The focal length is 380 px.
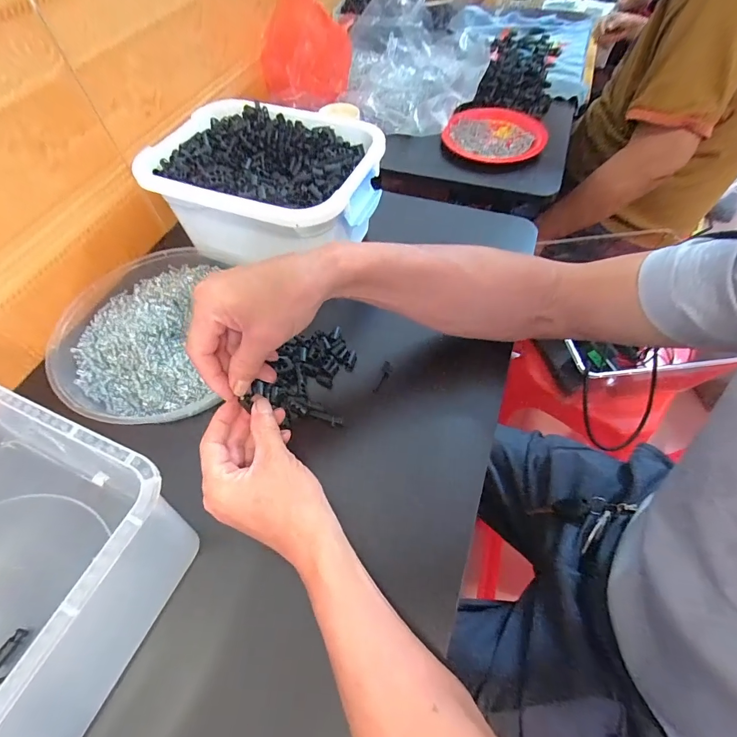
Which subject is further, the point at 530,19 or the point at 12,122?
the point at 530,19

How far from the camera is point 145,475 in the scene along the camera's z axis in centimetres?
20.7

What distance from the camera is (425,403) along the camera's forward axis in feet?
1.449

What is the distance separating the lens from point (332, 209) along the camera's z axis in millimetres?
377

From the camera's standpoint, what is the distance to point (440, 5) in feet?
2.964

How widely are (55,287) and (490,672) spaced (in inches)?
25.55

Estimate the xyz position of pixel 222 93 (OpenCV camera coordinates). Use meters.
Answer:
(-0.224, -0.422, 0.589)

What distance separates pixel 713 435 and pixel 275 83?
2.502 feet

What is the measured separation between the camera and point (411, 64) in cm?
72.2

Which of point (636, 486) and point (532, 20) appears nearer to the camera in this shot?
point (636, 486)

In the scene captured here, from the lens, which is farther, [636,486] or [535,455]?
[535,455]

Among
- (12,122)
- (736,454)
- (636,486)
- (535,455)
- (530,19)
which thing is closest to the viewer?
(736,454)

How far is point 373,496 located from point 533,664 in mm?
242

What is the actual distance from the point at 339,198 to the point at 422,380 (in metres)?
0.215

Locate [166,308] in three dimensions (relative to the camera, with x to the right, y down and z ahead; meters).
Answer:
(-0.216, -0.064, 0.402)

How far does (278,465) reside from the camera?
283 mm

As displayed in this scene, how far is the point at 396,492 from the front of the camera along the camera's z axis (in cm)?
42.6

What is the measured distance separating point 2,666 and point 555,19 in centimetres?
141.6

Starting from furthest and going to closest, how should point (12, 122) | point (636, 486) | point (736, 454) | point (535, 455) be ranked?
point (535, 455) > point (636, 486) > point (12, 122) > point (736, 454)

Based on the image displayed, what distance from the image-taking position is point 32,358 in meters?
0.419

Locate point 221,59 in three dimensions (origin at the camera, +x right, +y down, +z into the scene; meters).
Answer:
(-0.226, -0.475, 0.592)

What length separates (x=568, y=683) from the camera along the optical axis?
1.206 feet

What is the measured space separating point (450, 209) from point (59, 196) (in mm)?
489
